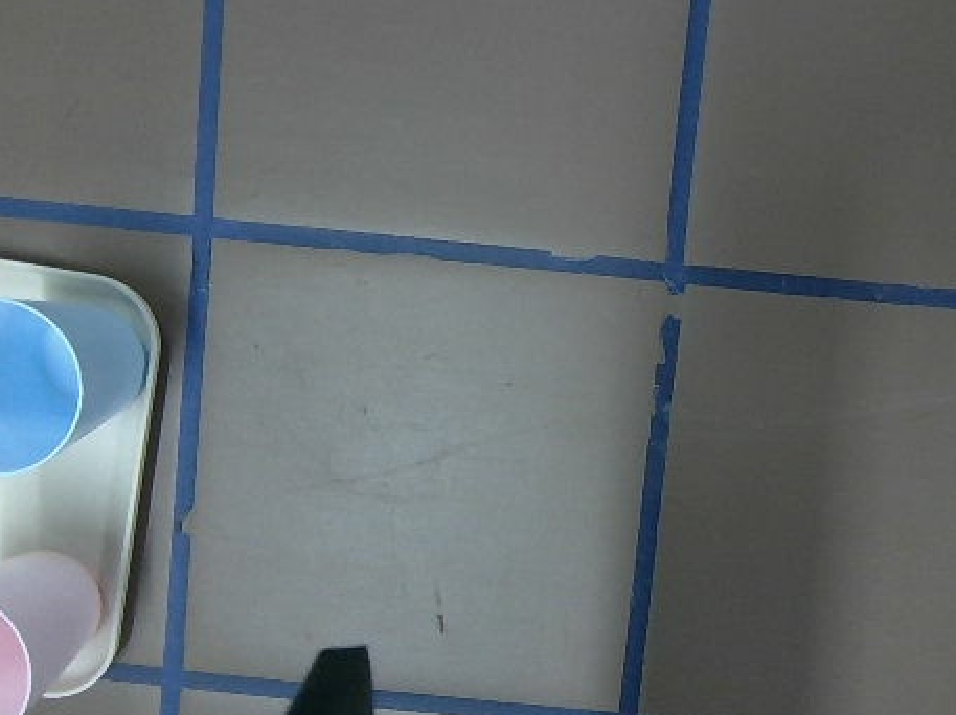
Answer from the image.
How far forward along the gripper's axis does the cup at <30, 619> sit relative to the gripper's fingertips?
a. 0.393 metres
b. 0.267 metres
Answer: b.
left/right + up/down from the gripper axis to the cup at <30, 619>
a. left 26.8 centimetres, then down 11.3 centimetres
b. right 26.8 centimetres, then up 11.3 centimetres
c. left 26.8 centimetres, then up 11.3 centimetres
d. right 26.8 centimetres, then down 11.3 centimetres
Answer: a.
